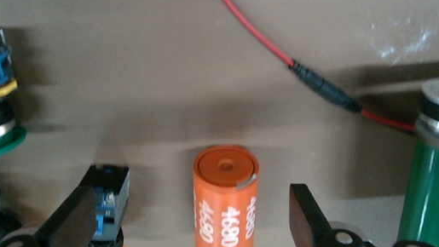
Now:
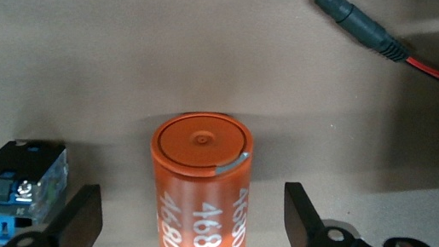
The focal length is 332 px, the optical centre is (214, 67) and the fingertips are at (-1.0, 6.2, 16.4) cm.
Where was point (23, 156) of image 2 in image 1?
[103, 175]
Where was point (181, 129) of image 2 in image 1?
[211, 159]
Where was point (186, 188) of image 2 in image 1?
[217, 198]
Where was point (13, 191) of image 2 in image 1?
[103, 199]
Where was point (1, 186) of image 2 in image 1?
[96, 197]
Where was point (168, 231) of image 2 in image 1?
[204, 225]
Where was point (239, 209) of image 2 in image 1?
[250, 211]
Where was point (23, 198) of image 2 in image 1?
[108, 204]
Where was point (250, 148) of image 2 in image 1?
[257, 171]
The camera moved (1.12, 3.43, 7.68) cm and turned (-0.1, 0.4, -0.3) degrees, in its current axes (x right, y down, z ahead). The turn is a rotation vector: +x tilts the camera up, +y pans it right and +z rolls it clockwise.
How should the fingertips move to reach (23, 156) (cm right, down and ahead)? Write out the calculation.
Same point in image 1: (103, 175)
Lens distortion: small
Corrected for the turn = (103, 175) rotated by (0.1, -0.4, 0.3) degrees = (100, 174)
Shift in x = 100 - 23 = 77 px
Pixels from centre = 100 - 214 = -114 px
Depth = (focal length * move right - pixels from centre * move ahead) / shift = (332 * 1.12 - (-114) * 7.68) / 77 = (371.84 - (-875.52)) / 77 = 1247.36 / 77 = 16.2 cm
Right of the camera ~ -9.5 cm
Down from the camera ~ 4.4 cm
From the fingertips = (right, down, depth) - fingertips = (-9.5, 4.4, 16.2) - (-1.0, 6.2, 16.4) = (-8.5, -1.8, -0.2) cm
If I closed now, would that point be between the fingertips? no
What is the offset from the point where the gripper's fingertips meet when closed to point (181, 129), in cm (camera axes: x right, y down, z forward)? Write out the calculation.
Same point in image 1: (211, 159)
Lens distortion: small
Corrected for the turn = (211, 159) rotated by (0.1, -0.4, 0.3) degrees = (208, 158)
Shift in y = 158 - 129 = 29 px
Pixels from centre = 158 - 67 = 91 px
Depth = (focal length * move down - pixels from centre * move ahead) / shift = (332 * 3.43 - 91 * 7.68) / 29 = (1138.76 - 698.88) / 29 = 439.88 / 29 = 15.2 cm
Right of the camera = (x - centre x) * depth / focal length = (181 - 214) * 15.2 / 332 = -1.5 cm
Down from the camera = (y - centre y) * depth / focal length = (129 - 67) * 15.2 / 332 = 2.8 cm
From the fingertips = (right, down, depth) - fingertips = (-1.5, 2.8, 15.2) - (-1.0, 6.2, 16.4) = (-0.5, -3.4, -1.2) cm
If I closed now, would that point be between the fingertips? no
